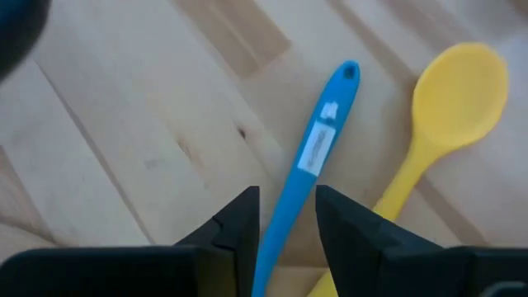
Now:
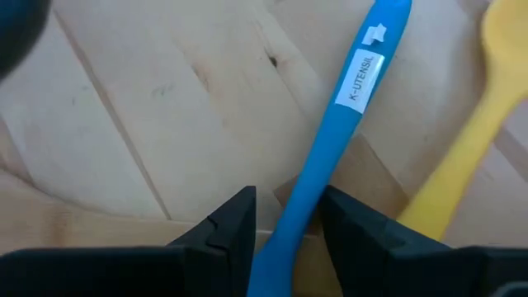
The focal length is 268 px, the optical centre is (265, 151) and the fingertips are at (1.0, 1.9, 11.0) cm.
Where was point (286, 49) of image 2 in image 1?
[253, 124]
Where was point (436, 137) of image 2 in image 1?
[373, 188]
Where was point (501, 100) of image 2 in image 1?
[422, 157]
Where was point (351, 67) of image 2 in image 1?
[310, 138]
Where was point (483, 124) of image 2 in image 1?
[409, 174]
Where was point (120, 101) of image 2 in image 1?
[119, 170]
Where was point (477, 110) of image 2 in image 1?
[405, 163]
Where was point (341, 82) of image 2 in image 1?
[302, 151]
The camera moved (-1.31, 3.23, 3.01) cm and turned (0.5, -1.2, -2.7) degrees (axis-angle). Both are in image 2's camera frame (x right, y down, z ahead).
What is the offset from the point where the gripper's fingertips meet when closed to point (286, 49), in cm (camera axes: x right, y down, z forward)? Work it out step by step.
Match in image 1: (253, 124)
Lens distortion: small
With the camera's turn undone = (253, 124) rotated by (-0.5, 1.2, 2.7) degrees = (260, 126)
Disparity in y = 126 - 49 = 77 px
Pixels from centre = 126 - 151 = -25 px
Depth = (focal length * move down - pixels from centre * move ahead) / disparity = (268 * 3.23 - (-25) * 3.01) / 77 = (865.64 - (-75.25)) / 77 = 940.89 / 77 = 12.2 cm
Right of the camera = (x - centre x) * depth / focal length = (286 - 265) * 12.2 / 268 = 1.0 cm
Down from the camera = (y - centre y) * depth / focal length = (49 - 151) * 12.2 / 268 = -4.6 cm
Offset = (right, down, depth) - fingertips = (1.0, -4.6, 12.2) - (1.0, 1.9, 11.0) = (0.0, -6.5, 1.2) cm
If I closed now, would that point be between the fingertips? no
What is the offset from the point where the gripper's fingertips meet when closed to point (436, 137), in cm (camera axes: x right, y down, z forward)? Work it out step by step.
Match in image 1: (373, 188)
Lens distortion: small
With the camera's turn undone = (373, 188) rotated by (-0.5, 1.2, 2.7) degrees = (378, 196)
Disparity in y = 196 - 137 = 59 px
Pixels from centre = 196 - 151 = 45 px
Depth = (focal length * move down - pixels from centre * move ahead) / disparity = (268 * 3.23 - 45 * 3.01) / 59 = (865.64 - 135.45) / 59 = 730.19 / 59 = 12.4 cm
Right of the camera = (x - centre x) * depth / focal length = (436 - 265) * 12.4 / 268 = 7.9 cm
Down from the camera = (y - centre y) * depth / focal length = (137 - 151) * 12.4 / 268 = -0.6 cm
Offset = (right, down, depth) - fingertips = (7.9, -0.6, 12.4) - (1.0, 1.9, 11.0) = (6.9, -2.5, 1.4) cm
If I closed now, would that point be between the fingertips? no
